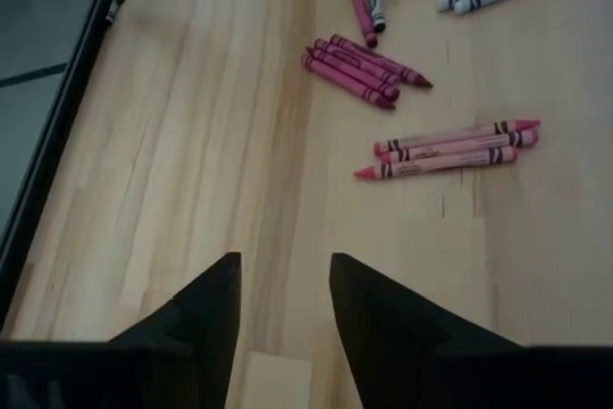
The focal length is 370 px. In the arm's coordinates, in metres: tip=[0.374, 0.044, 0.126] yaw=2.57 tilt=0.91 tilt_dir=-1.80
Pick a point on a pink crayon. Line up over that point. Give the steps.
Pink crayon: pixel (523, 138)
Where the gripper would land: (361, 335)
Offset right in the picture ≈ 0.107 m
Offset up in the picture ≈ 0.100 m
Picture right, in the arm's axes = (cos(yaw), sin(yaw)) = (cos(2.57), sin(2.57)) = (-0.841, 0.541)
Picture up, in the arm's axes = (-sin(yaw), cos(yaw)) = (-0.541, -0.841)
Move = offset right × picture right + offset up × picture up = 0.107 × (-0.841, 0.541) + 0.100 × (-0.541, -0.841) = (-0.144, -0.026) m
New position = tip + move = (0.374, 0.044) + (-0.144, -0.026) = (0.230, 0.018) m
Length of the move = √((-0.144)² + (-0.026)²) = 0.146 m
Lined up already (within 0.02 m)? 0.146 ≥ 0.02, so no
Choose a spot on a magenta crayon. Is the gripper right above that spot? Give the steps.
Magenta crayon: pixel (315, 66)
Where the gripper would land: (361, 335)
Offset right in the picture ≈ -0.006 m
Offset up in the picture ≈ 0.202 m
Picture right, in the arm's axes = (cos(yaw), sin(yaw)) = (cos(2.57), sin(2.57)) = (-0.841, 0.541)
Picture up, in the arm's axes = (-sin(yaw), cos(yaw)) = (-0.541, -0.841)
Move = offset right × picture right + offset up × picture up = -0.006 × (-0.841, 0.541) + 0.202 × (-0.541, -0.841) = (-0.104, -0.173) m
New position = tip + move = (0.374, 0.044) + (-0.104, -0.173) = (0.270, -0.129) m
Length of the move = √((-0.104)² + (-0.173)²) = 0.202 m
Lined up (within 0.02 m)? 0.202 ≥ 0.02, so no
